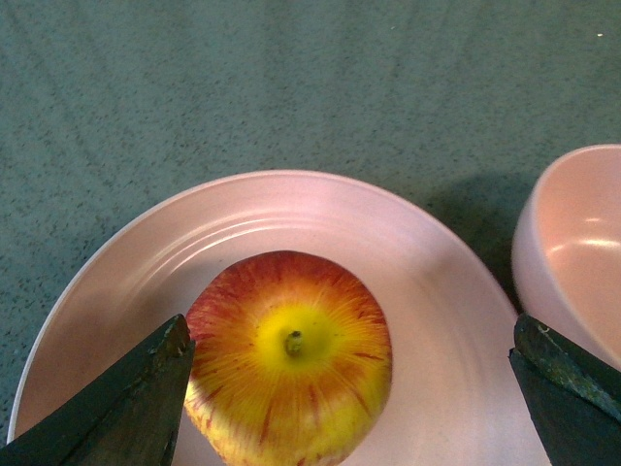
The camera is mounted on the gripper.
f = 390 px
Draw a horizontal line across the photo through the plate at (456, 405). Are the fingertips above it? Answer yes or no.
Yes.

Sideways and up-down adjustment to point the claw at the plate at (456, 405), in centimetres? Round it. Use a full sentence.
Centering the claw on the plate means moving it 5 centimeters right and 7 centimeters down.

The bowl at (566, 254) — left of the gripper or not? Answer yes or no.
no

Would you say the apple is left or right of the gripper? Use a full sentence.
Relative to the end effector, the apple falls on the left.

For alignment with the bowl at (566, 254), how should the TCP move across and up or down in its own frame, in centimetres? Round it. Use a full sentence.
To center the bowl at (566, 254) on the tool axis, the gripper moves 13 centimeters right and 5 centimeters down.

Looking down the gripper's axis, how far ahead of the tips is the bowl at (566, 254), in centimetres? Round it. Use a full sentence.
The approach depth from the fingertips to the bowl at (566, 254) is about 10 centimeters.

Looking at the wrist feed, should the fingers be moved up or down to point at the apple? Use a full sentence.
In this camera frame, the fingers aim at the apple once they move down.

